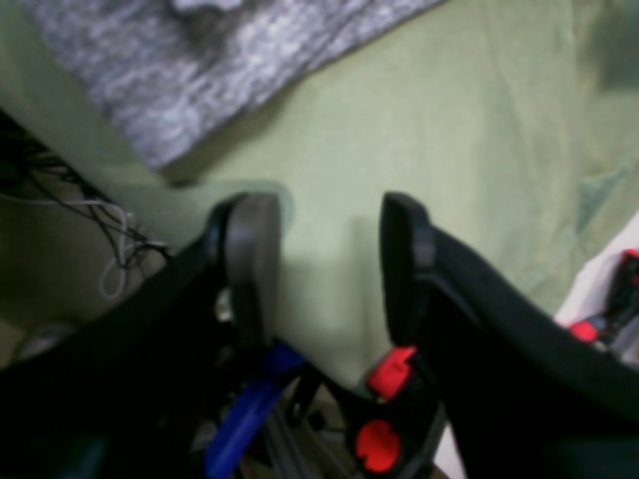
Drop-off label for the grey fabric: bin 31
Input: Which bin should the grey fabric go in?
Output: The grey fabric should go in bin 31.
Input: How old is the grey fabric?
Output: The photo can't show how old the grey fabric is.
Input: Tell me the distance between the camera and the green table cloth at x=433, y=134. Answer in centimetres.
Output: 15.3 cm
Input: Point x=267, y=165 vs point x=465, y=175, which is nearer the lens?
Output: point x=267, y=165
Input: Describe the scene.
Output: A gripper with two dark fingers is held over a surface covered in pale green fabric, with a piece of mottled grey fabric lying near the top. Thin cables hang in the dark area at the left. Black, red and blue equipment is visible below, partly blurred.
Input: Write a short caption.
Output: A dark two-fingered gripper reaches over green fabric with a mottled grey cloth nearby.
